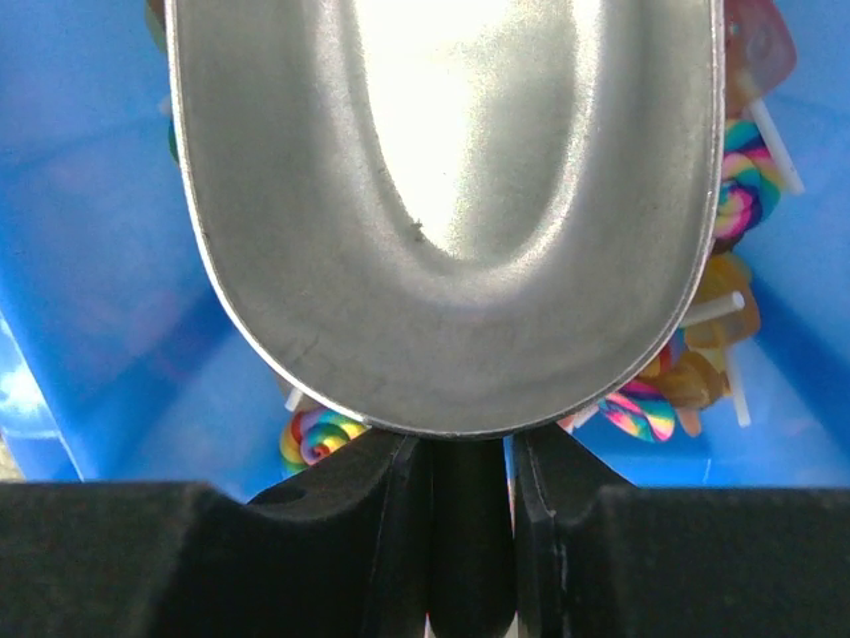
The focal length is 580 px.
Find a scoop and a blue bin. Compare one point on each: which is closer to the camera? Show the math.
Scoop: at (452, 153), depth: about 14.4 cm
Blue bin: at (126, 386), depth: about 10.6 cm
Depths: 10.6 < 14.4
Closer to the camera: blue bin
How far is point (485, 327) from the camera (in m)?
0.137
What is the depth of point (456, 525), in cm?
11.0
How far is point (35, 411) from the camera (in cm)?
8.8
